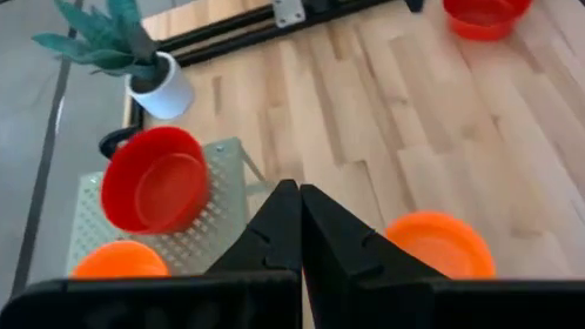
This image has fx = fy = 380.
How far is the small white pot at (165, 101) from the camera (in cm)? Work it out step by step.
True span: about 8.7 cm
Edge pixels: (144, 106), (181, 72)
Apparent span = sqrt((181 - 144)^2 + (106 - 72)^2) = 50 px
Depth = focal length * true span / apparent span = 380 * 8.7 / 50 = 66.1 cm
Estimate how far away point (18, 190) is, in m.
2.019
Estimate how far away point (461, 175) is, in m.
0.487
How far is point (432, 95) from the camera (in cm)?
55.6
